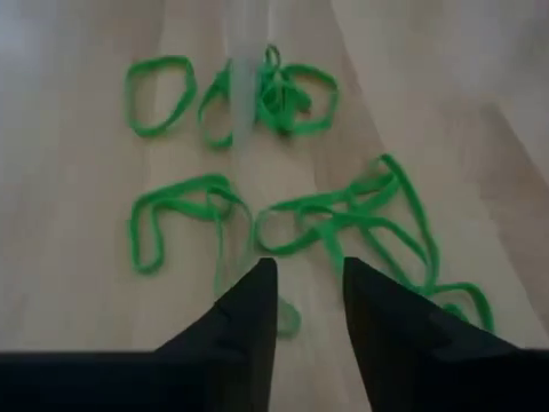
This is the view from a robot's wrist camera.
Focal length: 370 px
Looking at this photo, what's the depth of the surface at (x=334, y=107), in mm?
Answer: 226 millimeters
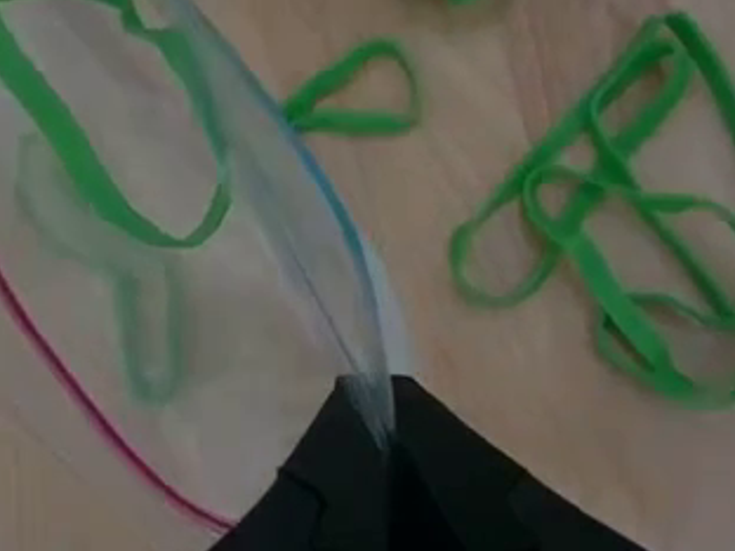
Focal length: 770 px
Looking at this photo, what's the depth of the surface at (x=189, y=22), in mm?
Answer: 202 millimeters
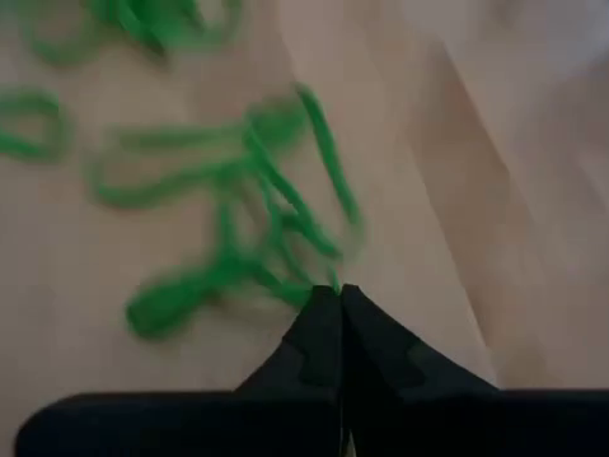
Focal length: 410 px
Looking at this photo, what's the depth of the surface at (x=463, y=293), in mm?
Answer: 140 millimeters
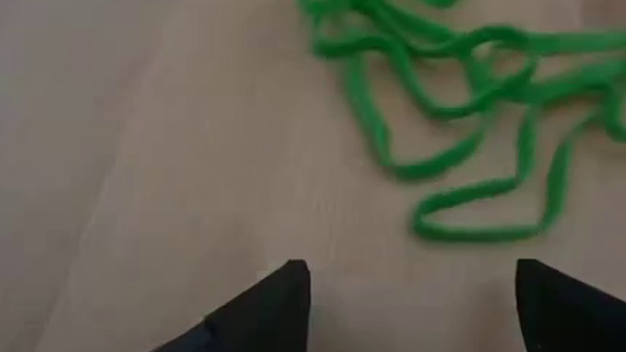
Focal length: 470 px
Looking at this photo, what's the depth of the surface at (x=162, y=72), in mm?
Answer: 145 millimeters
